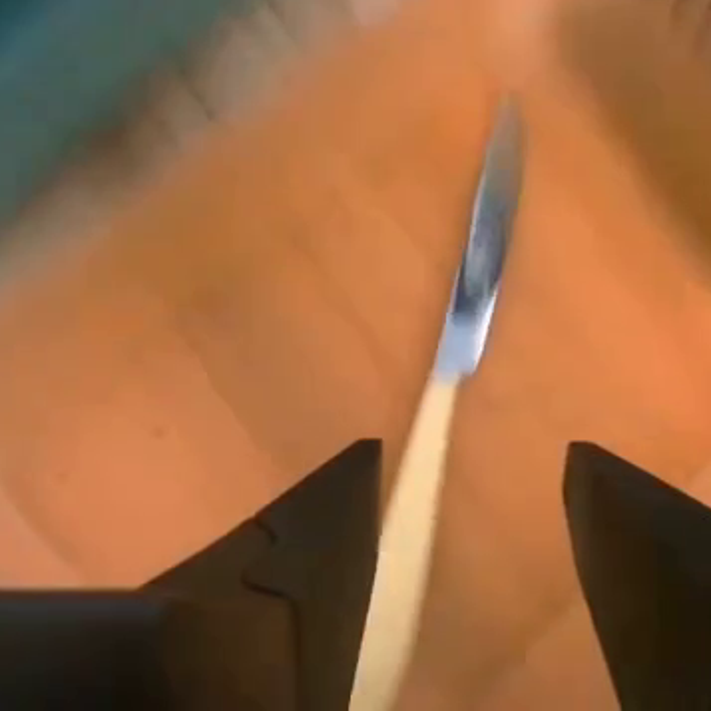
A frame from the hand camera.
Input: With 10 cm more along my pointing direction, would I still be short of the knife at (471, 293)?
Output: yep
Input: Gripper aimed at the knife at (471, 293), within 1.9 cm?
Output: yep
